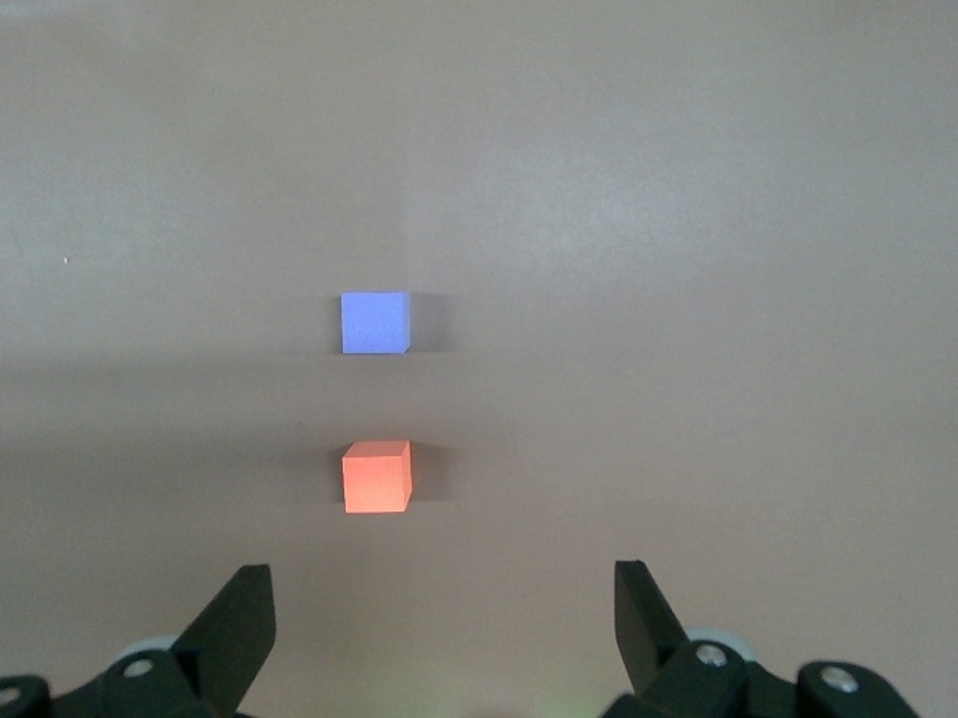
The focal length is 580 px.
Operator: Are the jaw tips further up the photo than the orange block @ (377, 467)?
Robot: No.
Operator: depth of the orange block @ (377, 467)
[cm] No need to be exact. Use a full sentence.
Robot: The range from the camera to the orange block @ (377, 467) is 60 centimetres.
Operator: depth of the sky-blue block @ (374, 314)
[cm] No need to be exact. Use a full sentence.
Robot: The range from the camera to the sky-blue block @ (374, 314) is 57 centimetres.
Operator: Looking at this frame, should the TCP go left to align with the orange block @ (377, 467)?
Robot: yes
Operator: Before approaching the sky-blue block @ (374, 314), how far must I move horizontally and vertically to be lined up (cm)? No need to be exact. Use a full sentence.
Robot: The in-plane displacement between the gripper axis and the sky-blue block @ (374, 314) amounts to 9 centimetres to the left and 6 centimetres up.
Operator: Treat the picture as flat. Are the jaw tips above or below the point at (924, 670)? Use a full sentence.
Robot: In the picture, the jaw tips are above the point at (924, 670).
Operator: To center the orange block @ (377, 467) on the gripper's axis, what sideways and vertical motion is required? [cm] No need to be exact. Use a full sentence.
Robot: Aligning the claw with the orange block @ (377, 467) in gripper coordinates takes 9 centimetres to the left and 10 centimetres down.
